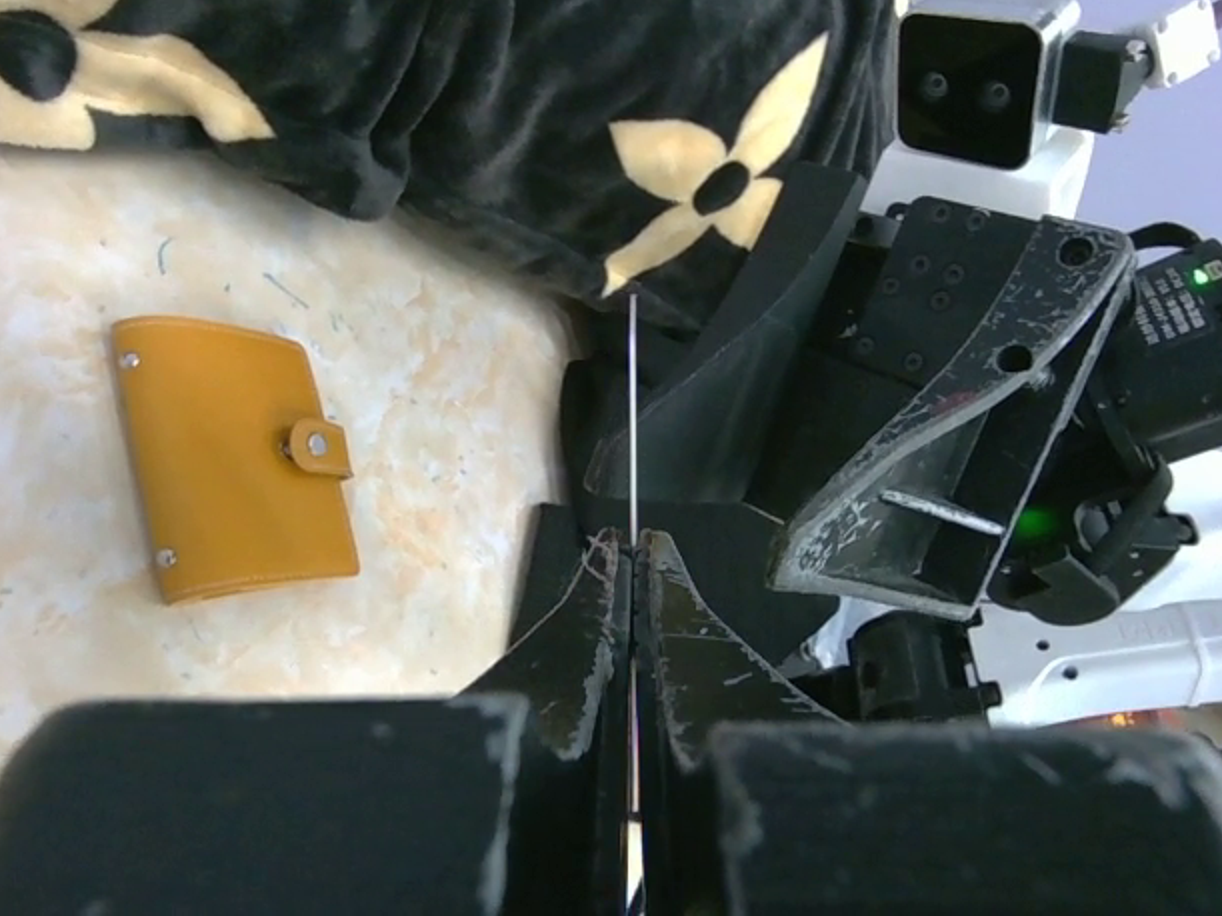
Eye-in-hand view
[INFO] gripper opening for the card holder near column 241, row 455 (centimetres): 8
